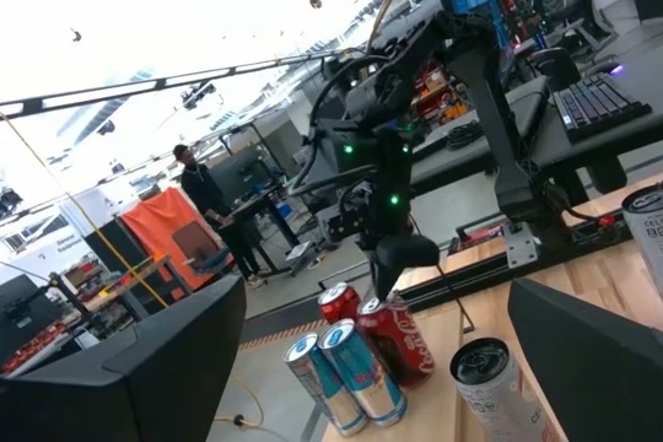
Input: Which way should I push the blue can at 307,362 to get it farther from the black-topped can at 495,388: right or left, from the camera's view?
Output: left
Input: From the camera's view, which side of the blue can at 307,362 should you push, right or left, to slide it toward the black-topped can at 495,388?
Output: left
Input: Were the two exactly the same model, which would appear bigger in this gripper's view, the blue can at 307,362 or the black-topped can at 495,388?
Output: the black-topped can
